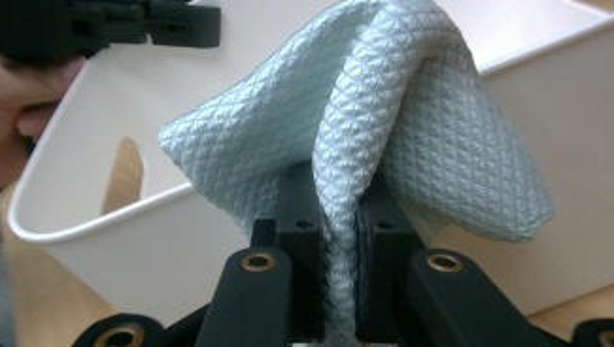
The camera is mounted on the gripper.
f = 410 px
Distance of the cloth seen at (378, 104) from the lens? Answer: 85 mm
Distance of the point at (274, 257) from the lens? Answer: 71 mm
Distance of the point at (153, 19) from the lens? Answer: 231 mm
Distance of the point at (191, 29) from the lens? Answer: 239 mm
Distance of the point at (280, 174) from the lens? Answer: 98 mm
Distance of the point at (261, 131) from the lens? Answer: 90 mm
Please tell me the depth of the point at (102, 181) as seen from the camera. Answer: 183 mm
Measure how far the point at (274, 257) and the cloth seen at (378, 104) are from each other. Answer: 38 mm
